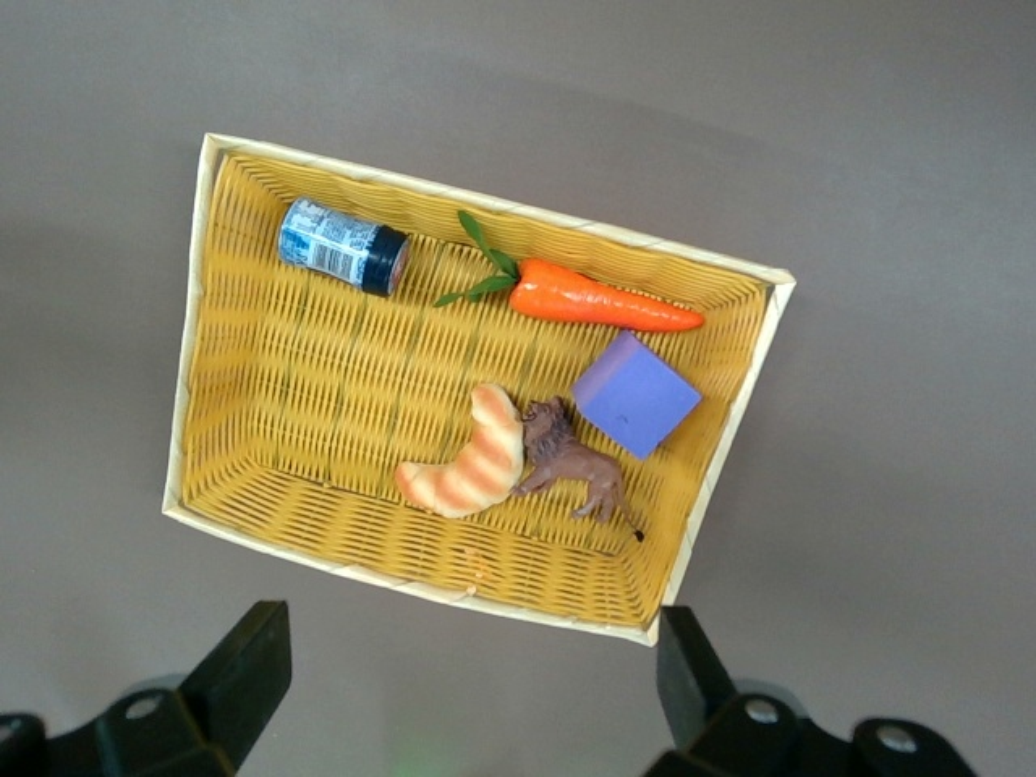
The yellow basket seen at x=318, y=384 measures 38.0 centimeters across.
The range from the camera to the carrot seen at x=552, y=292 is 43.5 centimeters.
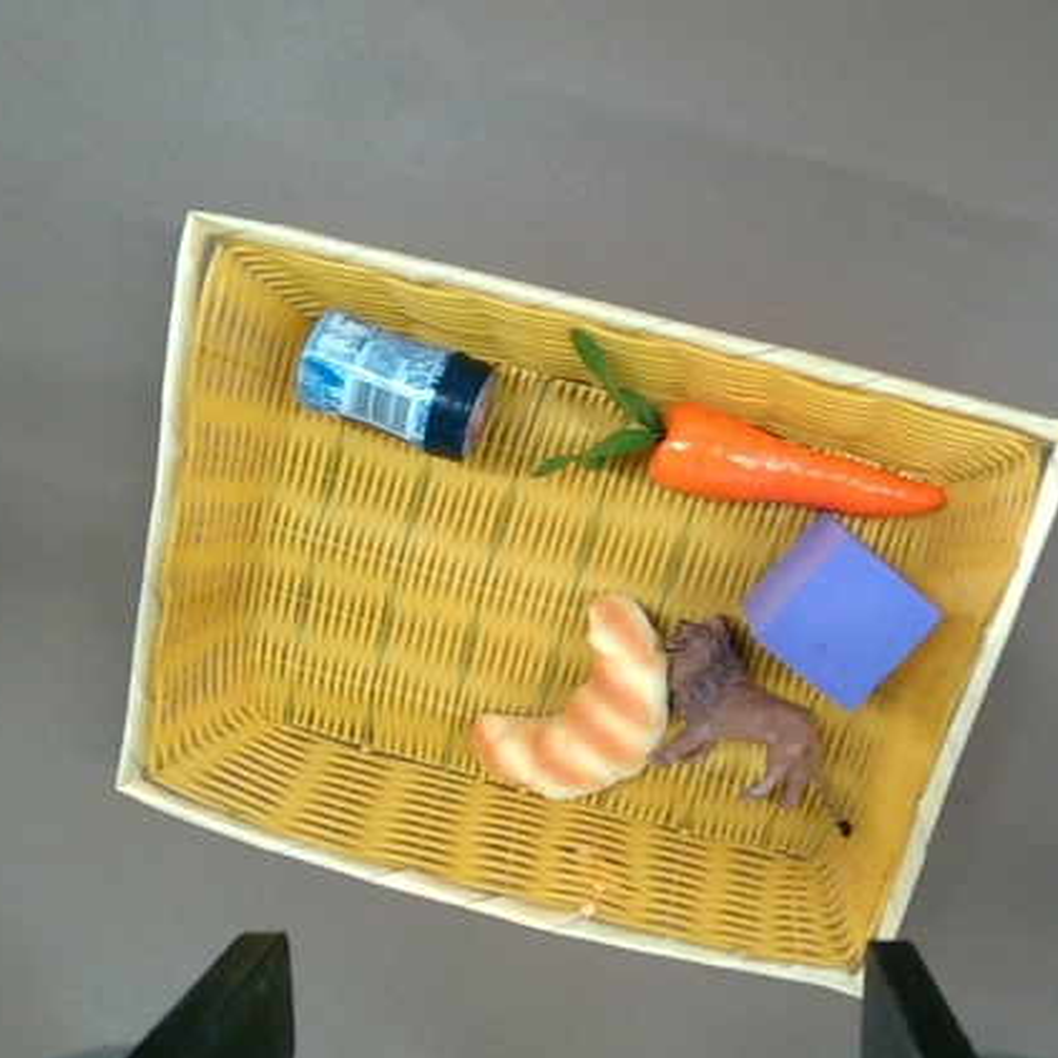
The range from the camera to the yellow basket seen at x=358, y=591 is 50.2 centimeters.
